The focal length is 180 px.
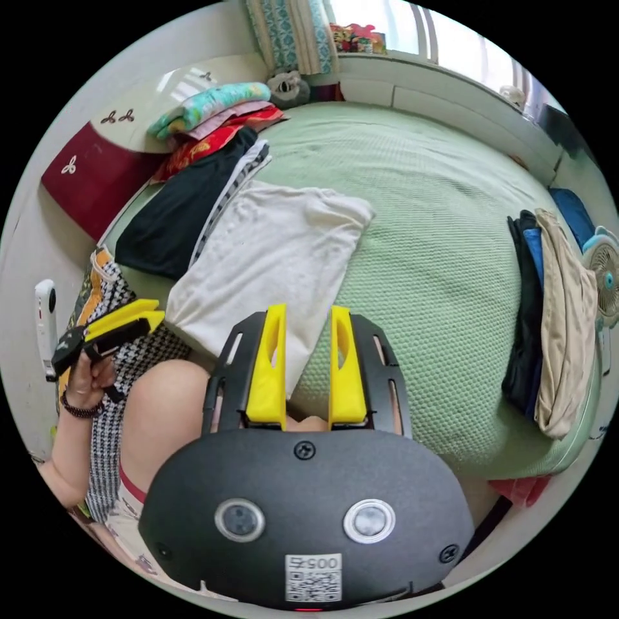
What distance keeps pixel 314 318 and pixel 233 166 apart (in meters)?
0.398

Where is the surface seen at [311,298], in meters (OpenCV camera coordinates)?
(-0.002, -0.022, 0.260)

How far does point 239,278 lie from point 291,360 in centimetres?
16.6

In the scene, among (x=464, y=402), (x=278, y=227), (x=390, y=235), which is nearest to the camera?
(x=464, y=402)

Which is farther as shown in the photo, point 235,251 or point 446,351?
point 235,251

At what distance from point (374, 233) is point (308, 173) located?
0.251 m

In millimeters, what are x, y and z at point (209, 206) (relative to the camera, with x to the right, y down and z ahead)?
(-223, -231, 312)

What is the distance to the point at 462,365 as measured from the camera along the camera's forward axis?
189 millimetres

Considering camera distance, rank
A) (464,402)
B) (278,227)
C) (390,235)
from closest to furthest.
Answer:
(464,402)
(390,235)
(278,227)

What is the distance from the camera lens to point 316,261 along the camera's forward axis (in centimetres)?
28.0

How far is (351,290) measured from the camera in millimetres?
254

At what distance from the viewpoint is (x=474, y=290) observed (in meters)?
0.219

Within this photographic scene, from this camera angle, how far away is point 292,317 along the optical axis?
0.257 metres

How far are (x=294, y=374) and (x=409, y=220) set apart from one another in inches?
13.10

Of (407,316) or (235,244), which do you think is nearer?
(407,316)

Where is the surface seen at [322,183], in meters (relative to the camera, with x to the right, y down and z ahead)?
(0.022, -0.292, 0.346)

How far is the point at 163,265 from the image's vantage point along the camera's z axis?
30.2 cm

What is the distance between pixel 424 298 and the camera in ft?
0.766

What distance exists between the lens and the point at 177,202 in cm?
32.0

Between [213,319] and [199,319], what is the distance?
3.2cm

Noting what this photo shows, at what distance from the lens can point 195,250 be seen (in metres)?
0.313

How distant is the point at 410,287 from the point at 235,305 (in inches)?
10.86

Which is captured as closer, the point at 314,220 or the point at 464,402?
the point at 464,402
